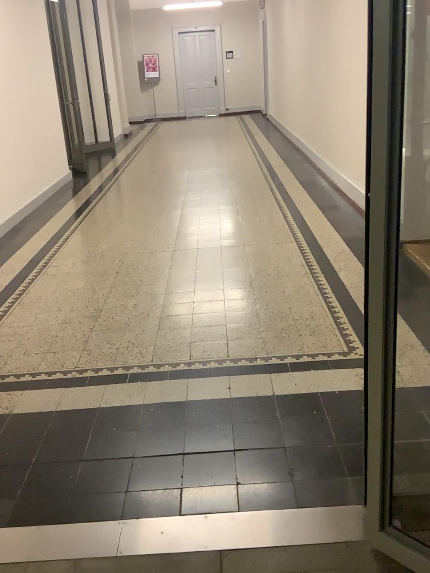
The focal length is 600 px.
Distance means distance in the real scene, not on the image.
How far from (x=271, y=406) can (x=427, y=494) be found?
93cm

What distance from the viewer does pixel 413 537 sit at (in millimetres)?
1874

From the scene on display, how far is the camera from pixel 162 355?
3.19 metres

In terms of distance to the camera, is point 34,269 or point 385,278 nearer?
point 385,278

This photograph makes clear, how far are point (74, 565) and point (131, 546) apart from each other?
0.18 metres

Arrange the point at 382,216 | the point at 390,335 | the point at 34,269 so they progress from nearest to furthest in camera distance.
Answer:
1. the point at 382,216
2. the point at 390,335
3. the point at 34,269

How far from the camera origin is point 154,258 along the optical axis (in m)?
4.75

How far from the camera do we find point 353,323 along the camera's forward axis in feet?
11.2

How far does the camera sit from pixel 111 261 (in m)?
4.76

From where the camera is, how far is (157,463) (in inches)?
92.3

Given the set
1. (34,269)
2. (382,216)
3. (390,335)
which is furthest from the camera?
(34,269)

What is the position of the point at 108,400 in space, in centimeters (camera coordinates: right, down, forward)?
(-49, 53, 281)

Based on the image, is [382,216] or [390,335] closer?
[382,216]

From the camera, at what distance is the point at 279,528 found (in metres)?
1.98

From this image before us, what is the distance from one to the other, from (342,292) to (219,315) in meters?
0.81

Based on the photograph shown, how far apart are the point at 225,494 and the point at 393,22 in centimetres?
159

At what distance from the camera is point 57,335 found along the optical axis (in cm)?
352

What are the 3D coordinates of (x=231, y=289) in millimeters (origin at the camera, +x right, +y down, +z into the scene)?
(108, 22, 4017)

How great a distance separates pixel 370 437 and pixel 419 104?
3.37 m

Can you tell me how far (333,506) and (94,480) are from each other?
0.87 meters

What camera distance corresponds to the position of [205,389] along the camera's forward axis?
9.38ft

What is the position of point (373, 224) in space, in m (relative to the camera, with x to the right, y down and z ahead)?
(0.40, -0.16, 1.52)
